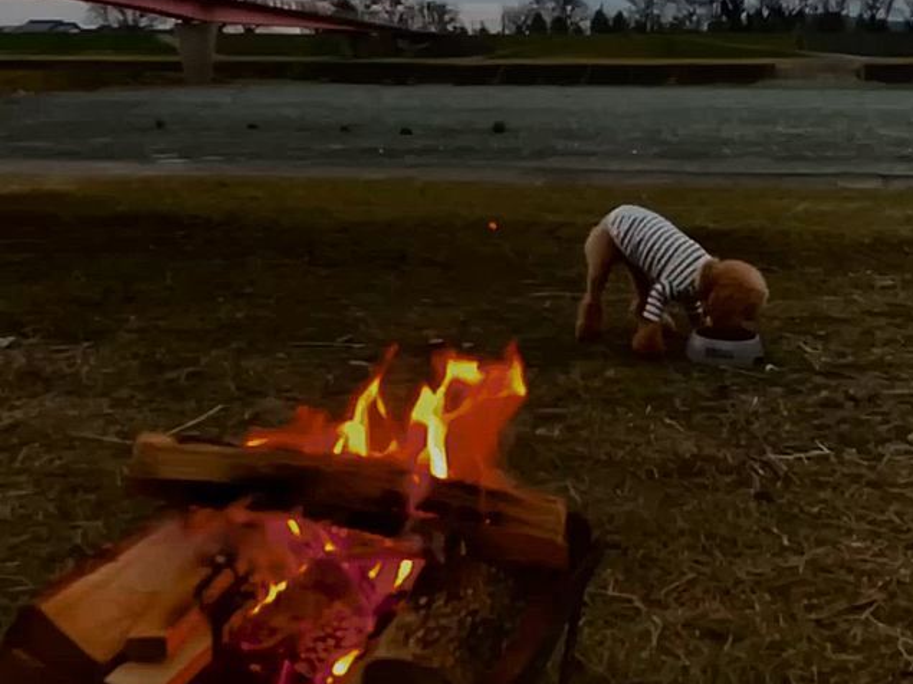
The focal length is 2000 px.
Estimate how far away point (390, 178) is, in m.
4.24
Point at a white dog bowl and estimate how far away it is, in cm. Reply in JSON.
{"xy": [723, 351], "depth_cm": 455.9}
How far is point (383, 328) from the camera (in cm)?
421.6
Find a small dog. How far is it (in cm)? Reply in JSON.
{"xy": [666, 279], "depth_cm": 444.6}
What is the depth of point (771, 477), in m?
4.28
